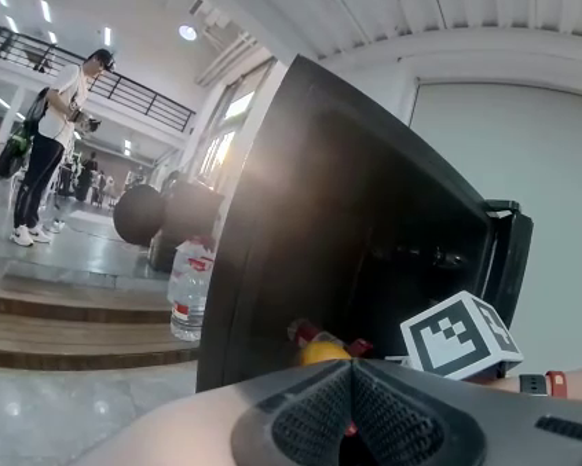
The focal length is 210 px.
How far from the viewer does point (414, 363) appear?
0.111 m

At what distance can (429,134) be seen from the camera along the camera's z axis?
1.379m

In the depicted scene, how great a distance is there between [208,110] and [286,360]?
24.377 ft

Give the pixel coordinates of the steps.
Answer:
[61, 320]

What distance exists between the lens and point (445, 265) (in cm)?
28.5

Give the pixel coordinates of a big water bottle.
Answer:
(190, 292)

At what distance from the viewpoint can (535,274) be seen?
675mm

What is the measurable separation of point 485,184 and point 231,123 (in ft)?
16.447

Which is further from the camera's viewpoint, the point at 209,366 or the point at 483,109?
the point at 483,109

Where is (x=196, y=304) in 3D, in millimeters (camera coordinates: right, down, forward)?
(-650, 457, 1353)

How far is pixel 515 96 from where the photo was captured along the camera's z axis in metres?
0.906

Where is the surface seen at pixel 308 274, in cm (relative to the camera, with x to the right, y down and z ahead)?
(4.1, 9.9, 49.5)

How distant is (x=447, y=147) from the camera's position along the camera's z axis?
1.254 m

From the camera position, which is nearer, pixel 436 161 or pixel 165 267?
pixel 436 161

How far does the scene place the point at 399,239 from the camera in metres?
0.378

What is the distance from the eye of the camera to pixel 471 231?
0.265m

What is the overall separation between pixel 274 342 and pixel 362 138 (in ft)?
1.549

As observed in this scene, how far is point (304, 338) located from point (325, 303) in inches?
4.49

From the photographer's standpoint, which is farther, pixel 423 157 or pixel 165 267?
pixel 165 267
